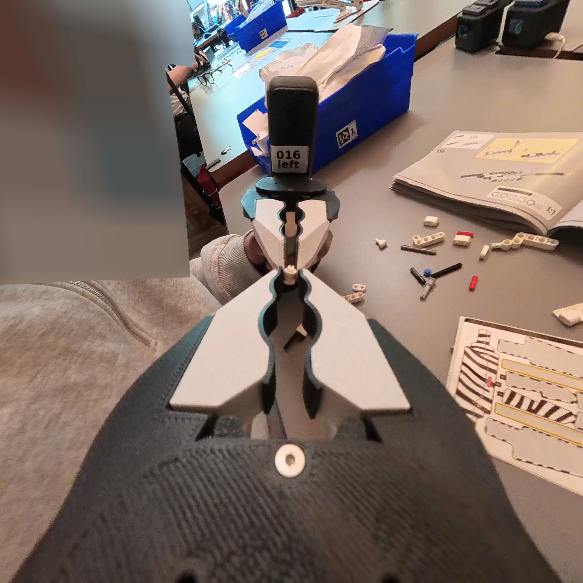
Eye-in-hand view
Of the spot at column 249, row 56 and the spot at column 131, row 359, the one sitting further away is the spot at column 249, row 56.
The estimated depth of the spot at column 272, row 102 from the camera is 8.3 inches.
The depth of the open instruction booklet at pixel column 489, row 183 is 11.0 inches.
In camera coordinates, the blue bin at pixel column 346, row 104 has a depth of 15.8 inches.
Measured in 3D, the distance from the spot at column 249, row 56 to the blue bin at pixel column 346, row 104 is 50.5 inches.
